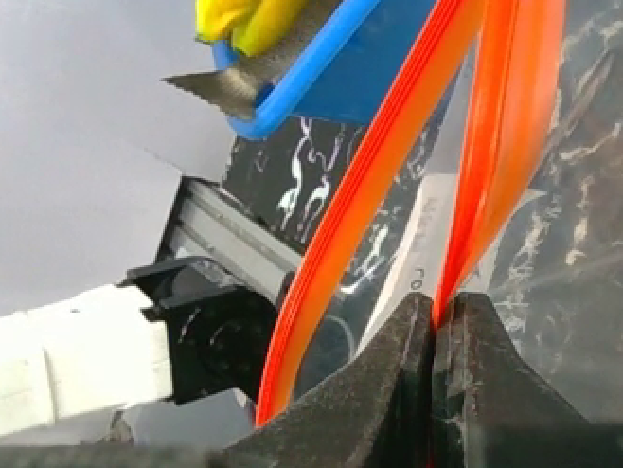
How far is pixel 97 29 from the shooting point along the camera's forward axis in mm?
741

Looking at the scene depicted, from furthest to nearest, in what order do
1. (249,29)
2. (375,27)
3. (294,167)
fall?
(294,167), (249,29), (375,27)

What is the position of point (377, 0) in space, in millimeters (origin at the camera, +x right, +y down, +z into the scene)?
(34, -119, 417)

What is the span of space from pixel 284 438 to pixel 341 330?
1.526 feet

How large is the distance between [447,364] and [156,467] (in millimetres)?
78

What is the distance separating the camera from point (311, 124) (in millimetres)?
672

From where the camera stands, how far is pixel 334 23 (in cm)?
43.0

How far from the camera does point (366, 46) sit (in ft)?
1.472

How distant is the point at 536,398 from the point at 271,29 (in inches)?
16.38

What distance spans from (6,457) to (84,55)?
74.4 centimetres

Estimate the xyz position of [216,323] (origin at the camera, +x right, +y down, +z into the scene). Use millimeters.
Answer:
(-50, 49, 479)

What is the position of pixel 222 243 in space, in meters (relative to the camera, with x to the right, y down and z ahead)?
(-0.074, 0.008, 0.759)

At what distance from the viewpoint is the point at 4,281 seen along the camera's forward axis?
2.560 ft

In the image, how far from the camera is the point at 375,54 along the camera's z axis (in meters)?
0.457

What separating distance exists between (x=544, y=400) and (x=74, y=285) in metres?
0.761

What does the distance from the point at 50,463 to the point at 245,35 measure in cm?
46.4

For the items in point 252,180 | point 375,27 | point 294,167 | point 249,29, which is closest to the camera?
point 375,27

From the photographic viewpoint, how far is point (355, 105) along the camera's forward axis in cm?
49.3

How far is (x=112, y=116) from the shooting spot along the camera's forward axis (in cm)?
77.2

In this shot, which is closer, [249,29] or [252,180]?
[249,29]

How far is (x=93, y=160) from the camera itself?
77.8 cm
